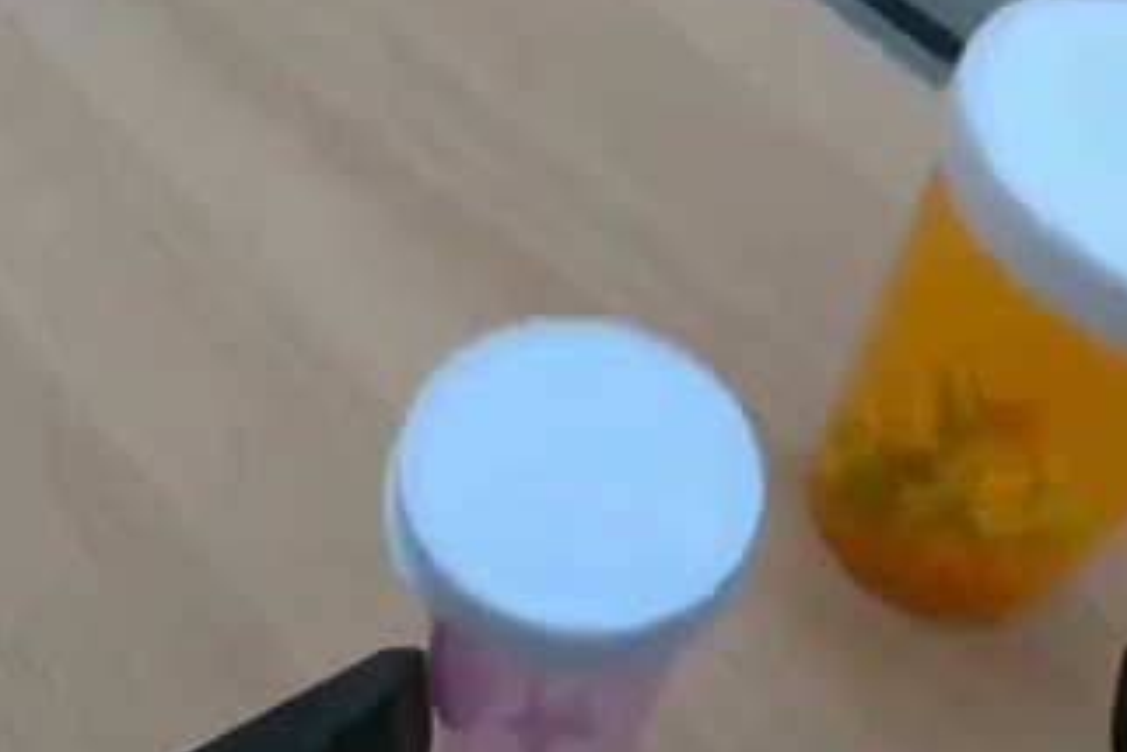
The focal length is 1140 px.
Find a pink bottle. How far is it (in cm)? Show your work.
Location: (565, 568)
Edge pixels: (387, 476), (681, 646)
Span in pixels = √((681 − 387)² + (646 − 476)²) = 340 px
True span ≈ 2.4 cm
Depth = focal length × true span ÷ span in pixels = 1140 × 2.4 ÷ 340 = 8.0 cm
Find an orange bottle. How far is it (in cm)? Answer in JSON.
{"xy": [1104, 309], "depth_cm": 9.7}
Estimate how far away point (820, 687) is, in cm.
14.1
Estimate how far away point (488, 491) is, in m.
0.079
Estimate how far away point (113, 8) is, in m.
0.184
